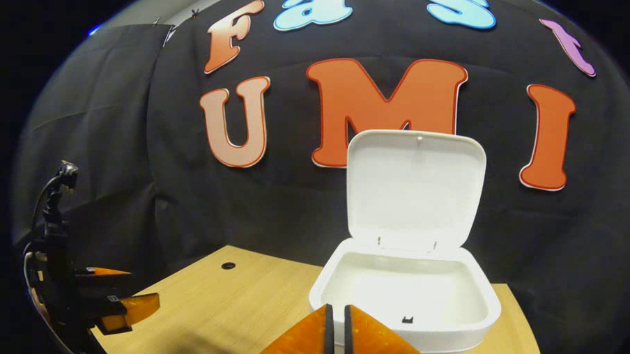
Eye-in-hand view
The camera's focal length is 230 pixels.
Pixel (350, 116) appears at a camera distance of 480 millimeters.
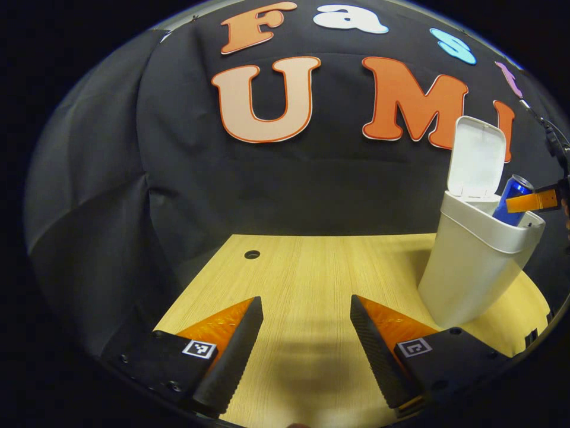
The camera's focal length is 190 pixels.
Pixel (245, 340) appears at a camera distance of 92 millimeters.
